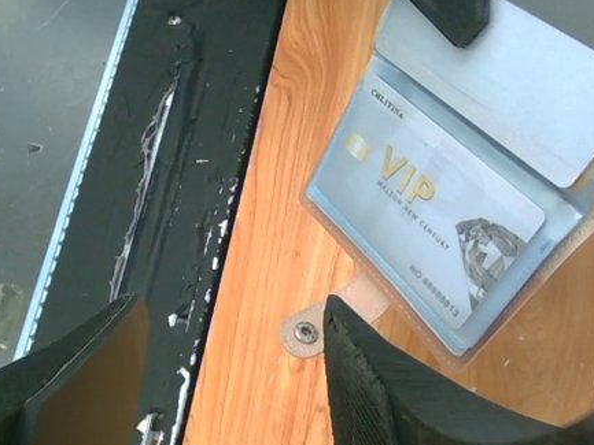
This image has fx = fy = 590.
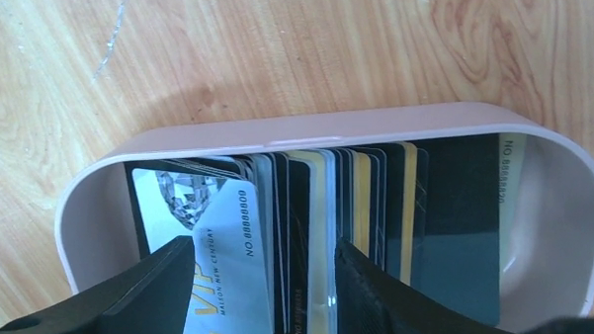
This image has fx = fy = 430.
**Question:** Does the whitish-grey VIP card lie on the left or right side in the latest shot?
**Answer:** Left

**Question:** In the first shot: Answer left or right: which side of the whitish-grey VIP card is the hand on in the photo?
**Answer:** Left

